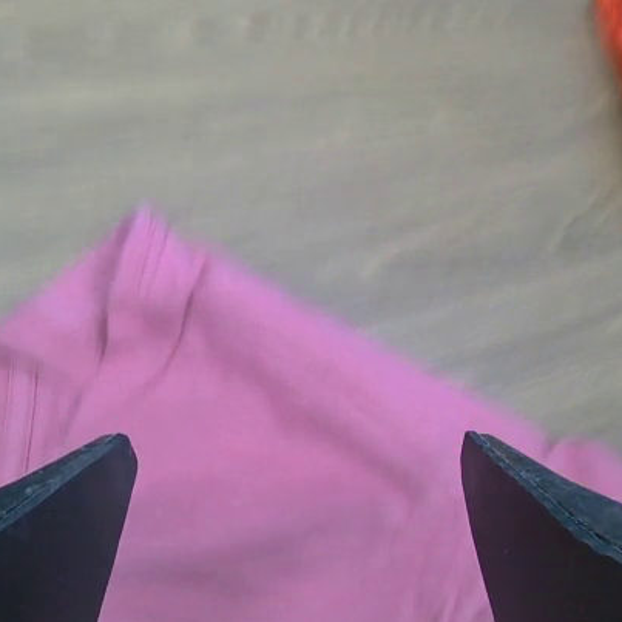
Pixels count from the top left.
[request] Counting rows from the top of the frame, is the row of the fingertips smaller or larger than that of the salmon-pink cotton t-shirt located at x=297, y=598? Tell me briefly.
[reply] The row number is smaller for the fingertips.
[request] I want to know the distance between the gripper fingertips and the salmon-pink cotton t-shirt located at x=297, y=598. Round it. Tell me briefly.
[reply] Measured from the fingertips, the salmon-pink cotton t-shirt located at x=297, y=598 is 0.15 m away.
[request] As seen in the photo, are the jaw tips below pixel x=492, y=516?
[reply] No.
